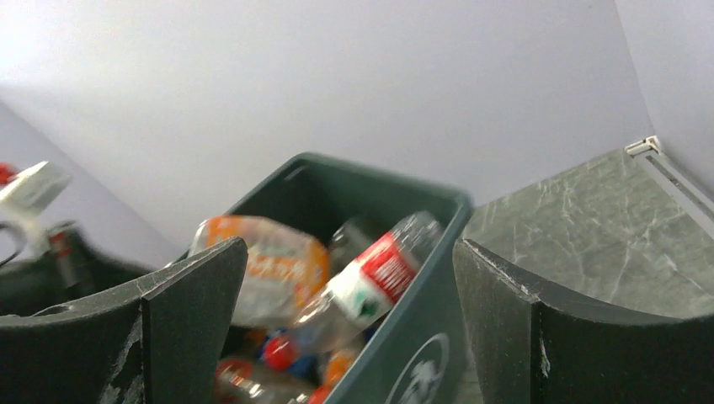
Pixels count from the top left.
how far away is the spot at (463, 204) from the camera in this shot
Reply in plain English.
That's 34.2 centimeters.

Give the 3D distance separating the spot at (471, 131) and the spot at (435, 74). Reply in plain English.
Estimated: 14.2 centimeters.

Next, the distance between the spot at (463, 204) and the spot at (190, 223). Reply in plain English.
~90.3 centimeters

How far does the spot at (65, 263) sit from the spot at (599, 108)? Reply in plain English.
Straight line: 83.9 centimeters.

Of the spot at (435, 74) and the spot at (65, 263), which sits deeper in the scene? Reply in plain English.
My answer is the spot at (435, 74).

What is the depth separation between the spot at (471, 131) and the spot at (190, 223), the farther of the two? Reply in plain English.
Around 27.4 centimeters, I think.

